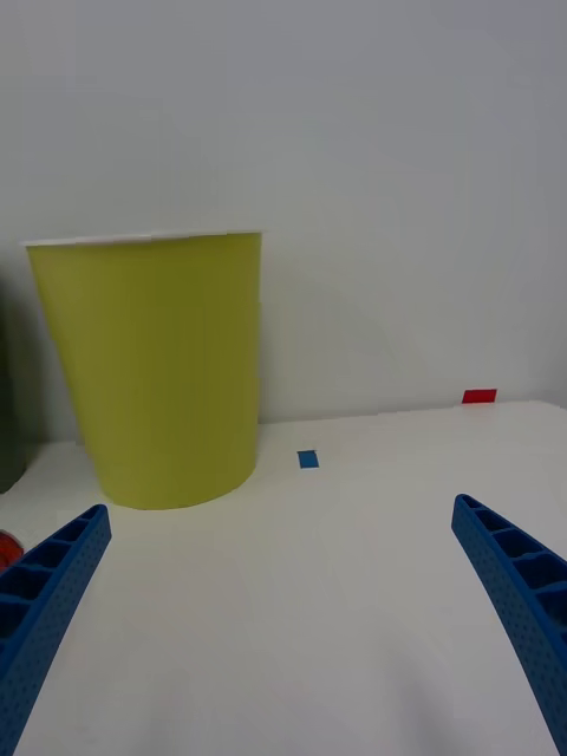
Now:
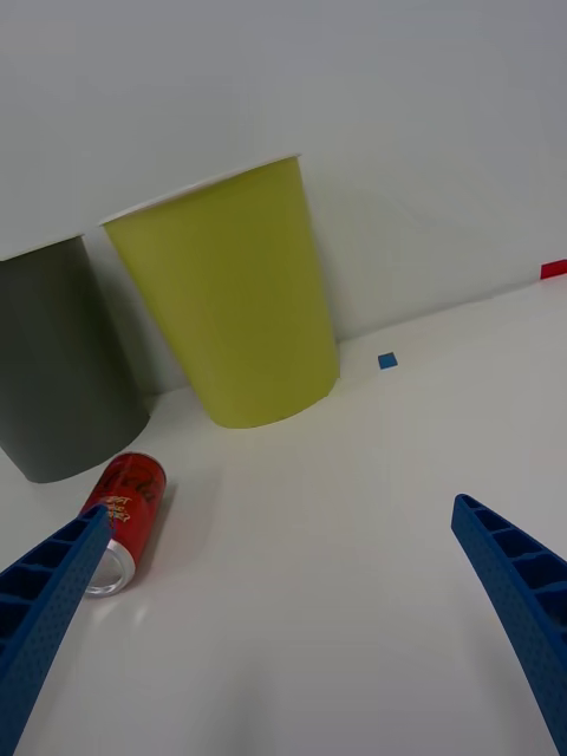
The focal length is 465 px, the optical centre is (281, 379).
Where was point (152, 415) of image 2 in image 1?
[30, 469]
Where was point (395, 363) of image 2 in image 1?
[316, 464]
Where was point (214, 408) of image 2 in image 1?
[109, 479]
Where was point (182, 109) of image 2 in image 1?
[149, 151]
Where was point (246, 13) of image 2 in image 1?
[237, 83]
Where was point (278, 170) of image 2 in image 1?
[241, 243]
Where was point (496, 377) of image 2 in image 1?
[420, 501]
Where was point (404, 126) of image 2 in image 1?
[365, 232]
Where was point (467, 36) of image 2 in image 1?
[434, 170]
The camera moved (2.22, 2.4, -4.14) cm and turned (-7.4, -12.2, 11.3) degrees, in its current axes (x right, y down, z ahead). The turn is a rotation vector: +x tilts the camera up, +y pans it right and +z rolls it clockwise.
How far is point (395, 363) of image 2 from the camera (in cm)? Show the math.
In image 1: (316, 464)
Lens distortion: small
Without the rotation = (316, 464) rotated by (7.4, 12.2, -11.3) degrees = (428, 387)
Shift in x = 428 − 395 = 33 px
Pixels from centre = 428 − 281 = 147 px
Depth = (focal length × move right − pixels from centre × move ahead) ÷ shift = (465 × 2.22 − 147 × (-4.14)) ÷ 33 = (1032.3 − (-608.58)) ÷ 33 = 1640.88 ÷ 33 = 49.7 cm
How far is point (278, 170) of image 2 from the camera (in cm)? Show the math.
In image 1: (241, 243)
Lens distortion: small
Without the rotation = (241, 243) rotated by (7.4, 12.2, -11.3) degrees = (307, 177)
Shift in x = 307 − 278 = 29 px
Pixels from centre = 307 − 281 = 26 px
Depth = (focal length × move right − pixels from centre × move ahead) ÷ shift = (465 × 2.22 − 26 × (-4.14)) ÷ 29 = (1032.3 − (-107.64)) ÷ 29 = 1139.94 ÷ 29 = 39.3 cm
